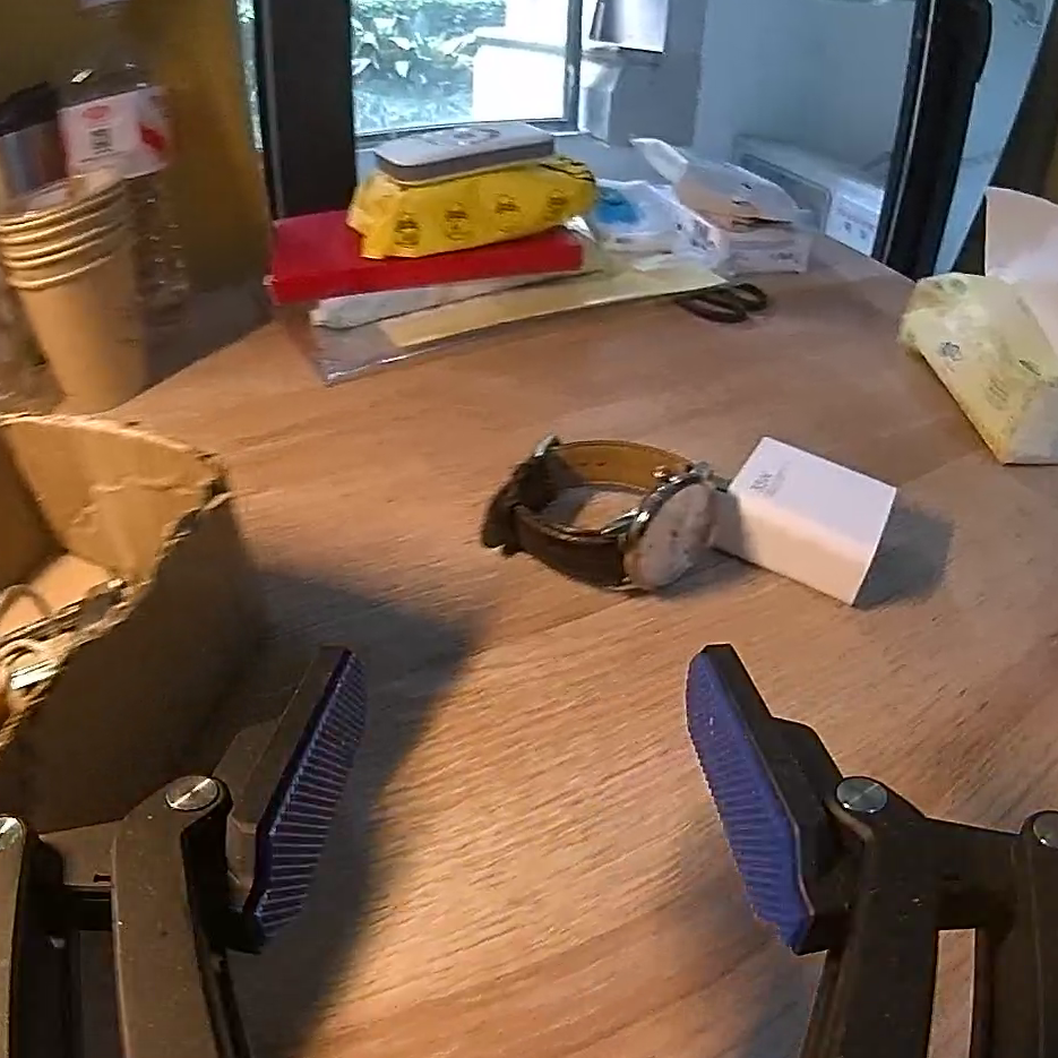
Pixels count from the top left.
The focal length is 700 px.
[request] With the gripper camera view in mind, would the wristwatch be narrower than 100 mm? Write 1 for yes and 0 for no.
[reply] 1
[request] How do I get the small white box located at (796, 513) to the location of the wristwatch located at (651, 543)? Answer in camera directions: left/right, up/down, forward/back. Roughly is fine.
[reply] 52 mm left; 9 mm down; 7 mm back
